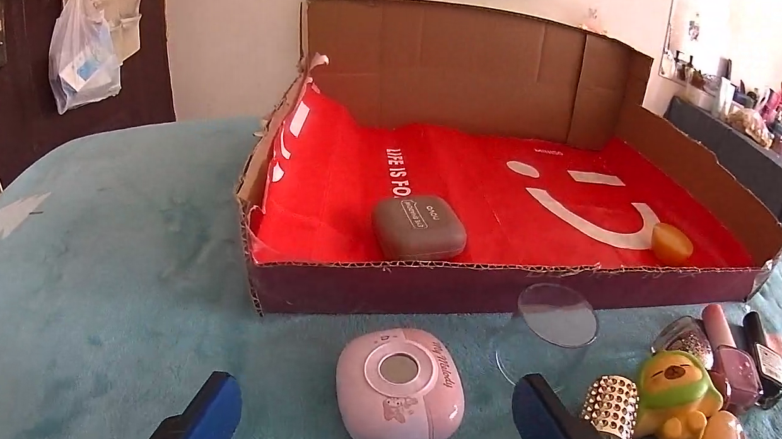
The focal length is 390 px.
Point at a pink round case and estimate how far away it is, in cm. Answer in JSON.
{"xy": [400, 398], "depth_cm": 12.5}
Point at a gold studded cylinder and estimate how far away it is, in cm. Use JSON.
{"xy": [610, 404], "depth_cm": 12.5}
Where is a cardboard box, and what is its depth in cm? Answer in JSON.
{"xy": [403, 60], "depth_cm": 33.2}
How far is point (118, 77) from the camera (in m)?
0.70
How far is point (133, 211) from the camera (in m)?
0.25
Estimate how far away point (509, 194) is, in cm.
28.0
